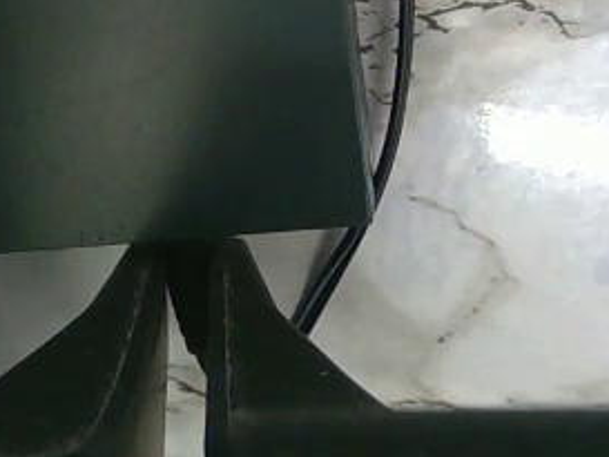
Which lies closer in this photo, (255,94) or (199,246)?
(255,94)

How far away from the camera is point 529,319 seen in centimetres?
15.4

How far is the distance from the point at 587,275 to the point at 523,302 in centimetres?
1.1

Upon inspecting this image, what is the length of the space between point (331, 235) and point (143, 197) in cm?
3.9

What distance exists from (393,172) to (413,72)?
0.056ft

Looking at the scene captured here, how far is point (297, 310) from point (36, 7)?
2.83 inches

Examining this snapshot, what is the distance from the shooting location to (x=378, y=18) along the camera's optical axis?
5.21 inches

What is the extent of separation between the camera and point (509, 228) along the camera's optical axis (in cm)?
14.7

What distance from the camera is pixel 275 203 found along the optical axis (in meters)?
0.120

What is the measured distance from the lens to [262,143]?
0.117 metres

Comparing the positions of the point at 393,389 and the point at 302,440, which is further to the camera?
the point at 393,389

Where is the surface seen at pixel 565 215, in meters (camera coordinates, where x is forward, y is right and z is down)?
(0.145, 0.042, -0.002)

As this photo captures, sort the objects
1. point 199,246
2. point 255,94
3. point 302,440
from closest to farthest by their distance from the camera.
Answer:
point 302,440, point 255,94, point 199,246

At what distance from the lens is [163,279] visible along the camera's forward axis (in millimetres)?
123

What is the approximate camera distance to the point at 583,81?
0.135 meters

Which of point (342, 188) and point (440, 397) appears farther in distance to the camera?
point (440, 397)

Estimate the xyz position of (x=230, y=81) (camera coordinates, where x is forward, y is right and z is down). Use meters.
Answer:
(0.113, -0.010, -0.019)

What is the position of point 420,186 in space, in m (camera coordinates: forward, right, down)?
(0.144, 0.019, -0.007)

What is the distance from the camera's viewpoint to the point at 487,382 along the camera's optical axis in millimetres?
161

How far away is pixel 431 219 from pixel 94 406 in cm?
8.0

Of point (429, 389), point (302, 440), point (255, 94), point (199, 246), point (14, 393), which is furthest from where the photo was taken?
point (429, 389)

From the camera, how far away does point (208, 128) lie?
11.6 centimetres
